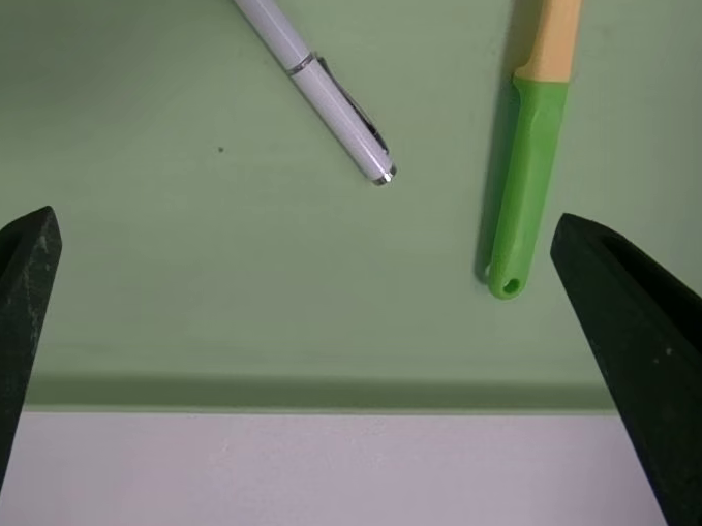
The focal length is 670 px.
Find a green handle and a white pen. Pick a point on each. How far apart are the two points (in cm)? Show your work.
Green handle: pixel (540, 92), depth ≈ 21.1 cm
White pen: pixel (306, 66), depth ≈ 19.9 cm
Offset across the image ≈ 7.6 cm
Depth offset = 21.1 - 19.9 = 1.2 cm
Straight-line distance = sqrt(offset across the image^2 + depth offset^2) = sqrt(7.6^2 + 1.2^2) = 7.7 cm
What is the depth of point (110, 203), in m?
0.207
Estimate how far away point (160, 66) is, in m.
0.197
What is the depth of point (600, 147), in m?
0.239
